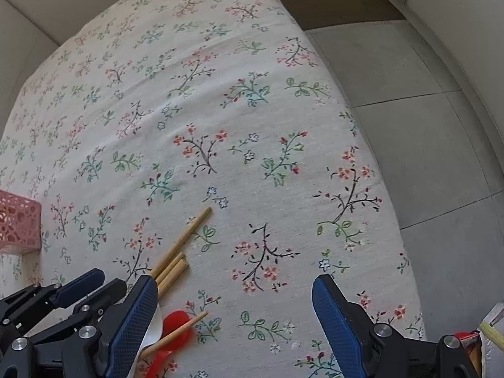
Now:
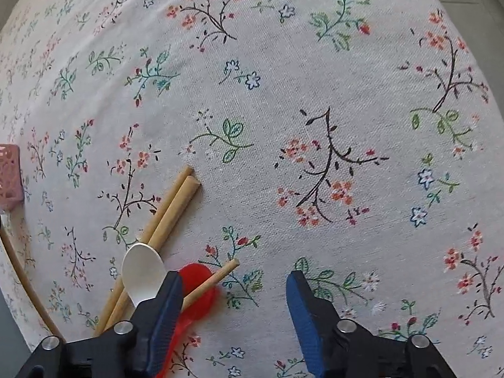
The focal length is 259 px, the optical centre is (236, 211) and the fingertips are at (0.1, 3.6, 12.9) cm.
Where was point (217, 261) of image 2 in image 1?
[193, 311]
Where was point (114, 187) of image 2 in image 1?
[127, 257]
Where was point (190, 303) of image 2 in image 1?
[172, 338]
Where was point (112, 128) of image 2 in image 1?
[129, 216]
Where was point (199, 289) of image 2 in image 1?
[180, 329]
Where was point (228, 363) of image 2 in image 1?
out of view
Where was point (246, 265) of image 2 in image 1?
[211, 315]
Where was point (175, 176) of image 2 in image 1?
[171, 257]
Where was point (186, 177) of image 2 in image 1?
[179, 260]
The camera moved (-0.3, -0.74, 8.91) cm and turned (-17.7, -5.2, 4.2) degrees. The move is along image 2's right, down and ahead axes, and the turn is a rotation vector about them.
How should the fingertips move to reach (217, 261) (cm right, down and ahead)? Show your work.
Match in image 1: (193, 311)
Lens distortion: too large to triangulate
Depth by eye: about 14.0 cm
Right of the camera = (x - centre x) * depth / focal length = (217 - 236) * 14.0 / 259 = -1.0 cm
Down from the camera = (y - centre y) * depth / focal length = (261 - 211) * 14.0 / 259 = 2.7 cm
Offset = (right, down, depth) - fingertips = (-1.0, 2.7, 14.0) - (0.1, 3.6, 12.9) = (-1.1, -0.9, 1.1) cm
Between the fingers? maybe
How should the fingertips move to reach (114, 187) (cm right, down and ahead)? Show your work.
Match in image 1: (127, 257)
Lens distortion: large, but it has little effect on this depth
With the camera's turn undone = (127, 257) rotated by (17.7, 5.2, -4.2) degrees = (155, 183)
Parallax in x = 155 - 114 = 41 px
Pixels from centre = 155 - 236 = -81 px
Depth = (focal length * move right - pixels from centre * move ahead) / parallax = (259 * (-0.3) - (-81) * 8.91) / 41 = (-77.7 - (-721.71)) / 41 = 644.01 / 41 = 15.7 cm
Right of the camera: about -8.1 cm
Down from the camera: about -1.6 cm
Offset = (right, down, depth) - fingertips = (-8.1, -1.6, 15.7) - (0.1, 3.6, 12.9) = (-8.2, -5.2, 2.8) cm
Between the fingers? no
